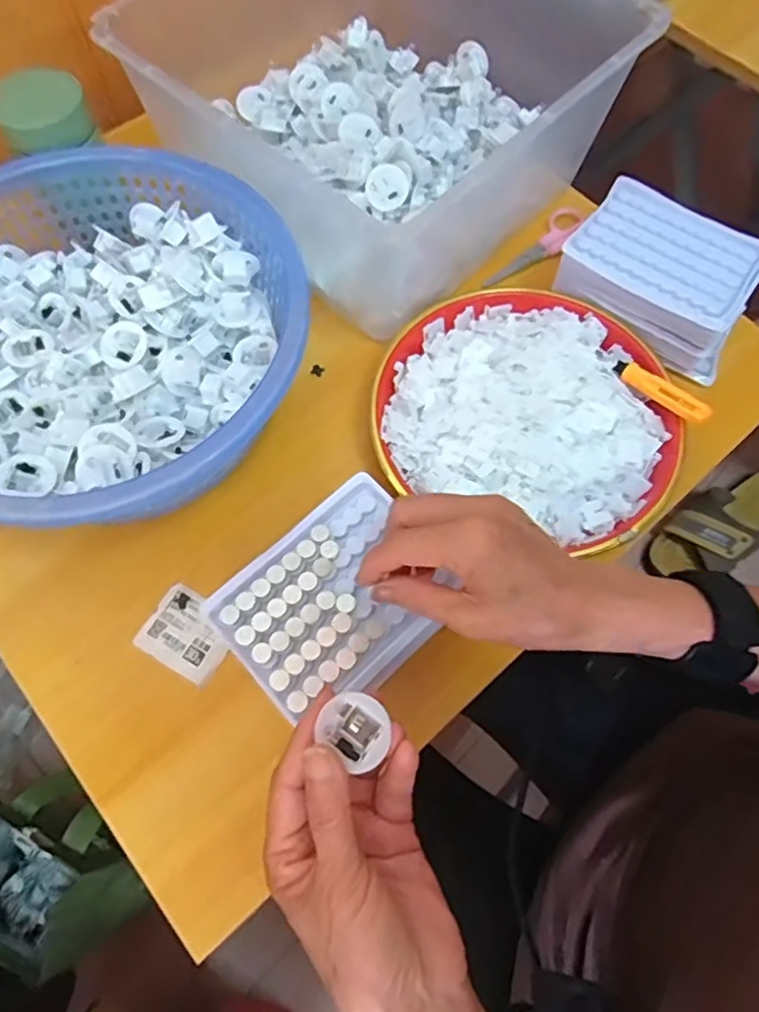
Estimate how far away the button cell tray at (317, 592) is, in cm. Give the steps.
Edge pixels: (222, 639), (391, 498)
Actual size parallel to the image plane ≈ 12.7 cm
Size in pixels = √((391 − 222)² + (639 − 498)²) = 220 px
Focal length ≈ 640 px
Depth = focal length × actual size / size in pixels = 640 × 12.7 / 220 = 36.9 cm
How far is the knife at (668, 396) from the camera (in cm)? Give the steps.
Edge pixels: (615, 365), (708, 418)
Actual size parallel to the image plane ≈ 7.8 cm
Size in pixels = √((708 − 615)² + (418 − 365)²) = 107 px
Depth = focal length × actual size / size in pixels = 640 × 7.8 / 107 = 46.7 cm
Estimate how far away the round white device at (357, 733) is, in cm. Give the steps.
Edge pixels: (325, 703), (385, 759)
Actual size parallel to the image plane ≈ 3.6 cm
Size in pixels = √((385 − 325)² + (759 − 703)²) = 82 px
Depth = focal length × actual size / size in pixels = 640 × 3.6 / 82 = 28.1 cm
